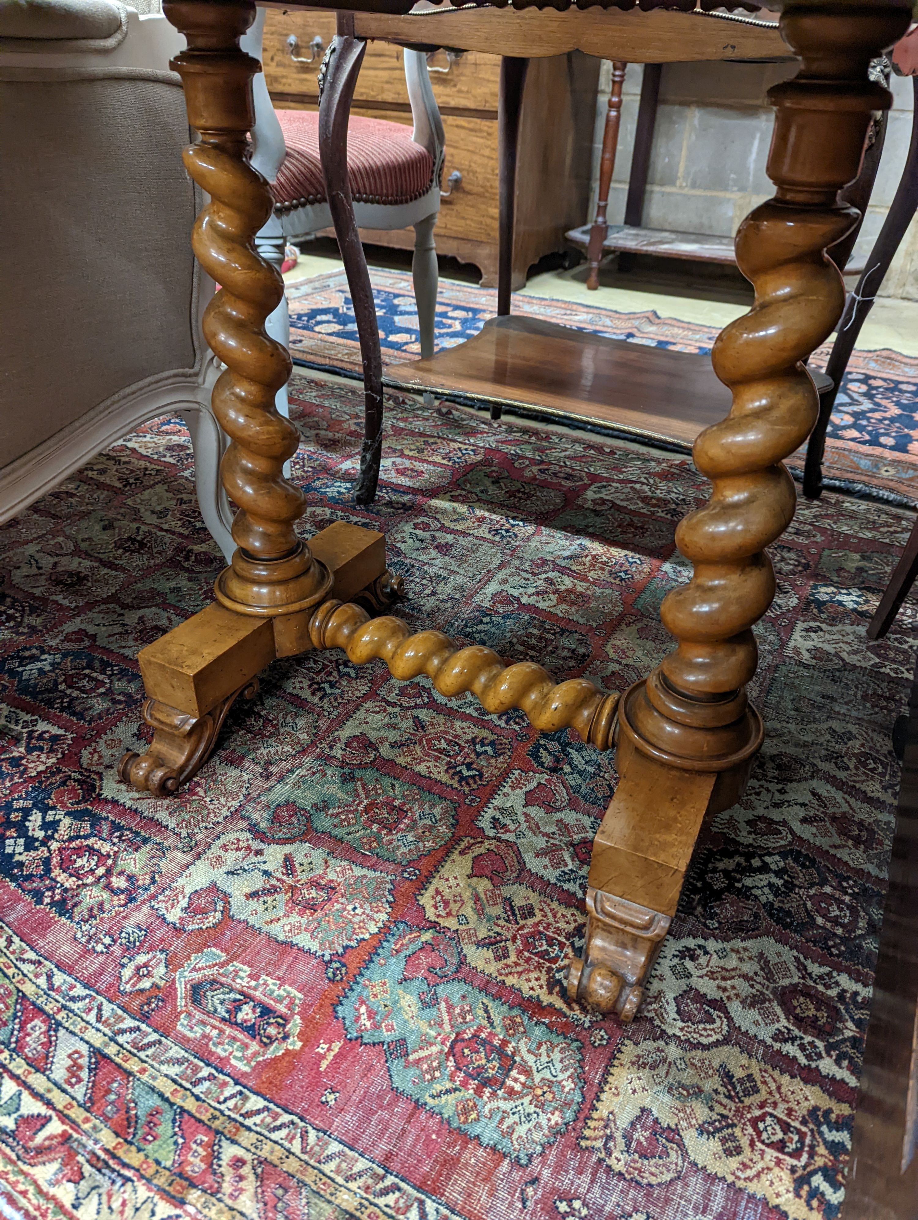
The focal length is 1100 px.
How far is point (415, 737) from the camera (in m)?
2.181
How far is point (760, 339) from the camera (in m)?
1.578
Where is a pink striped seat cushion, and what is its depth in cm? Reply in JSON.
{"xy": [366, 162], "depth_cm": 303.4}
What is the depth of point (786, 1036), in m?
1.718
